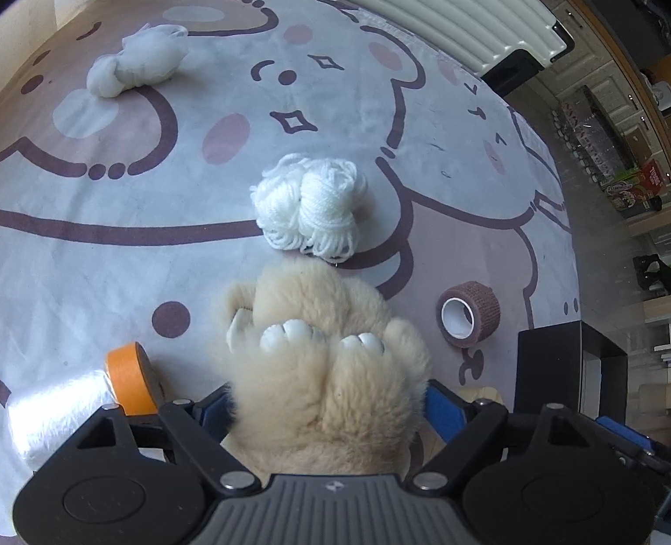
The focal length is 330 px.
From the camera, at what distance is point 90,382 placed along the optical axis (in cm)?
10.4

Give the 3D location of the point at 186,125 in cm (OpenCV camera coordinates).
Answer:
(-10.3, -10.6, 19.7)

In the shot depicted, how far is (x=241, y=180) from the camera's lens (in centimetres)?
20.1

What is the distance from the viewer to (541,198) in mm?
381

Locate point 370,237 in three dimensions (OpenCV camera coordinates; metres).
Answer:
(0.024, -0.025, 0.228)

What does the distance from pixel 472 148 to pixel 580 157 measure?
1246 millimetres

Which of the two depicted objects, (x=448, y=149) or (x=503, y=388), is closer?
(x=503, y=388)

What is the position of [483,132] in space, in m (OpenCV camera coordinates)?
(0.184, -0.181, 0.357)

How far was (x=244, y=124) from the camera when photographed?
0.705 ft

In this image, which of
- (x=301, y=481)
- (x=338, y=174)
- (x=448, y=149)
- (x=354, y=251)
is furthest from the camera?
(x=448, y=149)

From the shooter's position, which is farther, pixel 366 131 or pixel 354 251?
pixel 366 131

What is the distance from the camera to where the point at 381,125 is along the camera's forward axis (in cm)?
27.3

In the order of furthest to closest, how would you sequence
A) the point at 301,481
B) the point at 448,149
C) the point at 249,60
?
the point at 448,149 > the point at 249,60 > the point at 301,481

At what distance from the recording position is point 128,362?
115mm

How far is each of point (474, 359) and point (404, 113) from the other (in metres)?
0.238

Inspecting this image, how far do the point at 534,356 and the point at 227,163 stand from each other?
0.292 metres

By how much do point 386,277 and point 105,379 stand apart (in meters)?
0.181

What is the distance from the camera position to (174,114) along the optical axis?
195 millimetres

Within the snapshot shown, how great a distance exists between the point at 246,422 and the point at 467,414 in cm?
8.0

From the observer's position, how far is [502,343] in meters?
0.260

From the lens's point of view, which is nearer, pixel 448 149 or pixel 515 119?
pixel 448 149

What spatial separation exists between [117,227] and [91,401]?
10.4 centimetres

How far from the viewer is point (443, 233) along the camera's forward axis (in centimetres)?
26.3
